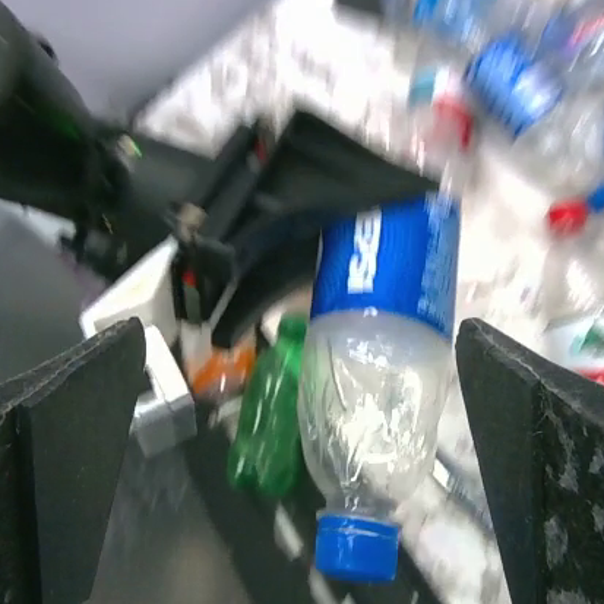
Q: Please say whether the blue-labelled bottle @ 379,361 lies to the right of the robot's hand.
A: Yes
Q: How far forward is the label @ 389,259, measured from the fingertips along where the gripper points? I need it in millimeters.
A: Along the gripper's pointing direction, the label @ 389,259 lies ahead of the fingertips by 80 mm.
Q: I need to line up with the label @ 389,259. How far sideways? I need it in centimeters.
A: Lining my fingers up with the label @ 389,259 takes a sideways move of 3.6 cm to the right.
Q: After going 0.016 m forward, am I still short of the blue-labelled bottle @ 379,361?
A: Yes
